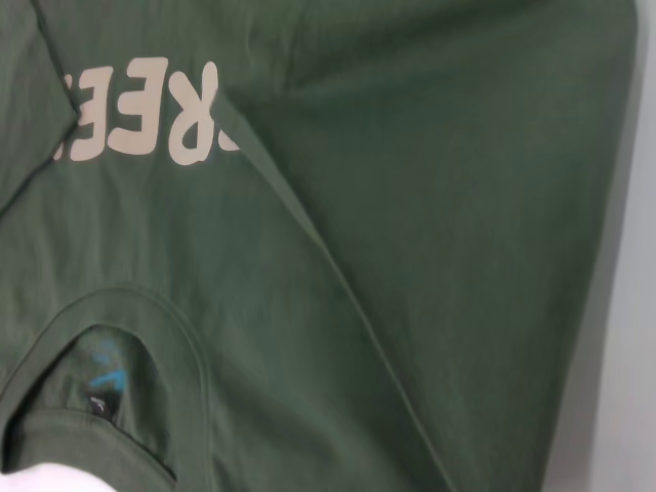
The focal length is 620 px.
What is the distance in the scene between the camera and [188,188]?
313mm

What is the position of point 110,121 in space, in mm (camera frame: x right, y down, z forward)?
(-127, -72, 355)

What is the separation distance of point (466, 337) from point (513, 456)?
4.1 cm

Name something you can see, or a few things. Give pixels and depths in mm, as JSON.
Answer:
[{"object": "shirt", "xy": [431, 205], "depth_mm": 236}]

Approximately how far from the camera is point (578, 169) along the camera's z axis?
21.0 cm

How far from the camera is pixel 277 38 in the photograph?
0.967 feet

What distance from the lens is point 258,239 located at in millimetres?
281

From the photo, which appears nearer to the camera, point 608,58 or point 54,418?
point 608,58

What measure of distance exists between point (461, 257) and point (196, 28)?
19.7 cm

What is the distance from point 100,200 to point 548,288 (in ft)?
0.817

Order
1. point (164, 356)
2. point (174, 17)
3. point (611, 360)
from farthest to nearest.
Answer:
1. point (174, 17)
2. point (164, 356)
3. point (611, 360)

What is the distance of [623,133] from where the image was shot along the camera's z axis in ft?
0.669

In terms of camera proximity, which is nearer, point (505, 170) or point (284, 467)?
point (505, 170)

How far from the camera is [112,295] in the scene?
33.0cm

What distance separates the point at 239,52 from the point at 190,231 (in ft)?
0.299

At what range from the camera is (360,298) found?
0.246m

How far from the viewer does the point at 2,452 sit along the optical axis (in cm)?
35.2

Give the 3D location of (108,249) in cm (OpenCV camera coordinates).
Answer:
(-12.2, 0.0, 33.8)
